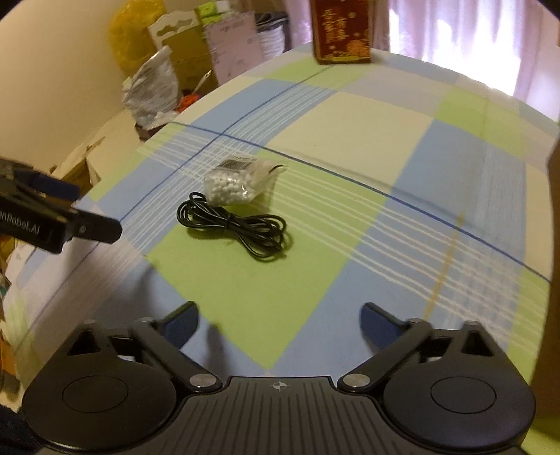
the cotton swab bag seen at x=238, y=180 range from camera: 0.191m.
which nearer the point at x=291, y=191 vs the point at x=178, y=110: The point at x=291, y=191.
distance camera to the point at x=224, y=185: 0.191m.
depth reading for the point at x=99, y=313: 0.183m.
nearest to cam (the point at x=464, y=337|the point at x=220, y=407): The point at x=220, y=407.
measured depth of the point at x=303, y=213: 0.214m.
